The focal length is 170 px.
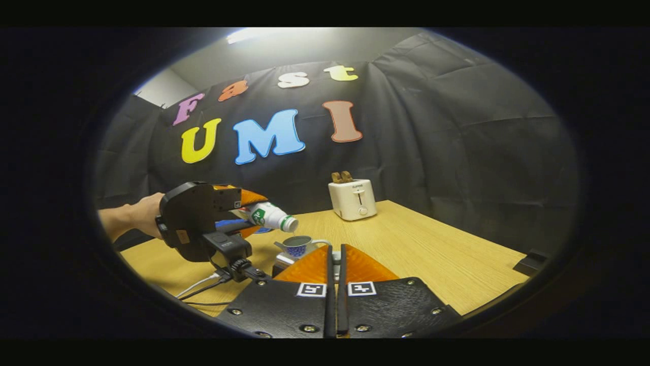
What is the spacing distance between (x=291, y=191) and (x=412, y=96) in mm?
808

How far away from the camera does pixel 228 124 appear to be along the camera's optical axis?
76.0cm

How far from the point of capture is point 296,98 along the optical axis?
727 millimetres

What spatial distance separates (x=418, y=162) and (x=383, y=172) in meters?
0.19

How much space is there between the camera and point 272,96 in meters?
0.73

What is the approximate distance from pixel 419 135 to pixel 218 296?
910 mm

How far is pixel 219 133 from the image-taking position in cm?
76.7

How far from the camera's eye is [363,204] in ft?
1.84

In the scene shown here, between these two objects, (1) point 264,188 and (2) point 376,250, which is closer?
(2) point 376,250

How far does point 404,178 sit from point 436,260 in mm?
593

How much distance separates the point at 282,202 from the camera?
822mm

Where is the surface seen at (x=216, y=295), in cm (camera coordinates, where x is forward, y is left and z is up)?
(20.5, 18.7, -19.6)

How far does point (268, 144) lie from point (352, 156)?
0.42 metres

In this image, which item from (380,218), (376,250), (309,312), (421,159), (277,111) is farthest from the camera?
(277,111)

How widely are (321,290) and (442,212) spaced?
0.75 metres

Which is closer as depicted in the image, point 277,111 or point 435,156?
point 435,156

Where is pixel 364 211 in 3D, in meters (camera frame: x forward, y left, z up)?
(0.562, -0.155, -0.046)

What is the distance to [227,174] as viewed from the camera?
80.1 centimetres

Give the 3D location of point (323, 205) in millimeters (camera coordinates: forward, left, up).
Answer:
(821, -18, -31)

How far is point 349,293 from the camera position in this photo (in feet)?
0.22

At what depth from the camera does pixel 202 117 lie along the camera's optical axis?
2.584 feet

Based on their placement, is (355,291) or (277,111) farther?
(277,111)

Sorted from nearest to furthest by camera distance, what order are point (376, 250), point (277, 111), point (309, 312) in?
point (309, 312) → point (376, 250) → point (277, 111)
